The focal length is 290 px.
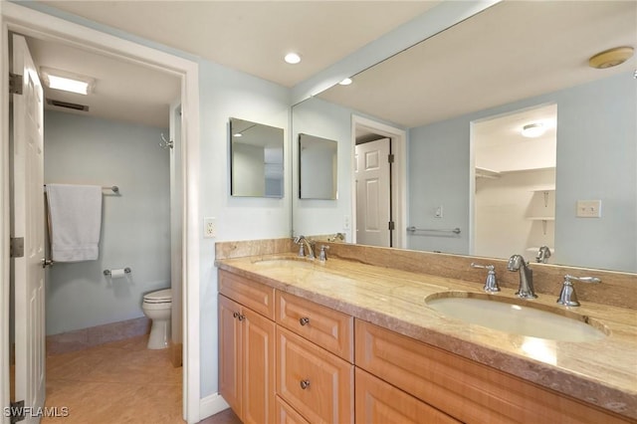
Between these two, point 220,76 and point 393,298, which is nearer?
point 393,298

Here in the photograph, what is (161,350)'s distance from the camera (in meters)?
2.56

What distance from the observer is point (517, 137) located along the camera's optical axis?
1.13 metres

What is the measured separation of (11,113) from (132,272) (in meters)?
1.82

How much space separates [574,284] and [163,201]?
3.28 meters

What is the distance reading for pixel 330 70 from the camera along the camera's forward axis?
5.99 feet

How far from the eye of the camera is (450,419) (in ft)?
2.28

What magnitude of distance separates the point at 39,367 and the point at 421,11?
278 cm

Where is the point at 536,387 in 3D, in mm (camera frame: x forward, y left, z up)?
(575, -434, -349)

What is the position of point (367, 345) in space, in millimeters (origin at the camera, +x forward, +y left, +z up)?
(897, -153, -415)

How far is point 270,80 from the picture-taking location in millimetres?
2006

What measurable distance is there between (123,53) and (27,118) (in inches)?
22.5

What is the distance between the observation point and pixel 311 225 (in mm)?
2098

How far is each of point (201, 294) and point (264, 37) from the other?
1.47 meters

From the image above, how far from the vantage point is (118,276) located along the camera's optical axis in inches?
109

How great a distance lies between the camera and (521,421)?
59 centimetres

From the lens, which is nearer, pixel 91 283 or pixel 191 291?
pixel 191 291

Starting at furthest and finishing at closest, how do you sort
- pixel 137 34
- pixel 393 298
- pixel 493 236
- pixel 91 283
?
pixel 91 283, pixel 137 34, pixel 493 236, pixel 393 298

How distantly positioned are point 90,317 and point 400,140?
3.07 meters

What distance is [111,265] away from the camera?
2.78 m

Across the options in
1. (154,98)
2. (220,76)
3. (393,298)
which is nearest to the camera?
(393,298)

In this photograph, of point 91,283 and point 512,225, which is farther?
point 91,283

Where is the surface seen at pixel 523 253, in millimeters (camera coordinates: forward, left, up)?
(1094, -773, -156)
